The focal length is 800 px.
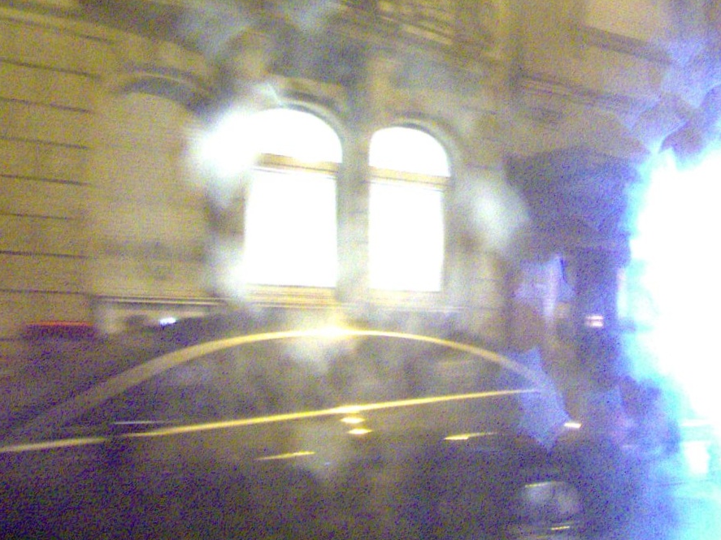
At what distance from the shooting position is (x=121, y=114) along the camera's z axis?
7.68 m

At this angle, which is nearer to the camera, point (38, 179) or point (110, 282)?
point (38, 179)

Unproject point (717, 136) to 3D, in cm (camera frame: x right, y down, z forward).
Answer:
(510, -182, 1139)

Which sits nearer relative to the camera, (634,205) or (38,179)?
(38,179)

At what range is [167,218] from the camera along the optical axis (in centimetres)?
782

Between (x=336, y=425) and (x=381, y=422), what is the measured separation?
9.0 inches

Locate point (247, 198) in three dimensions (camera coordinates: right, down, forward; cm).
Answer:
(-114, -69, 818)

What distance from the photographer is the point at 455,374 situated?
432 cm

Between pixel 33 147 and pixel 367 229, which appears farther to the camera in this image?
pixel 367 229

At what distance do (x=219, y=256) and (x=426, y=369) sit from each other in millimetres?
4009

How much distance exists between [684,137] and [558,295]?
297 centimetres

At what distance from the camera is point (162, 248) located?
7.77 metres

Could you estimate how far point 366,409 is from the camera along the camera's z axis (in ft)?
13.1

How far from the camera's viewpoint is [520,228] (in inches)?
369

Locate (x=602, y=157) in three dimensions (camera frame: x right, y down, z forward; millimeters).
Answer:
(2590, -1159, 8550)

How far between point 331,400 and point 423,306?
16.9 feet

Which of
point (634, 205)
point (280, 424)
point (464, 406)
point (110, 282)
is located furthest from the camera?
point (634, 205)

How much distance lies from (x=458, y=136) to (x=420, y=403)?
5.61 metres

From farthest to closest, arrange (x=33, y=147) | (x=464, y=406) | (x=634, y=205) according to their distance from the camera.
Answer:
1. (x=634, y=205)
2. (x=33, y=147)
3. (x=464, y=406)

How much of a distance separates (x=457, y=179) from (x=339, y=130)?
1.52m

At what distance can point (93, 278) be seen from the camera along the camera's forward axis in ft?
24.0

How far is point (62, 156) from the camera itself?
23.4 ft

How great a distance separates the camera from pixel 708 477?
26.5ft
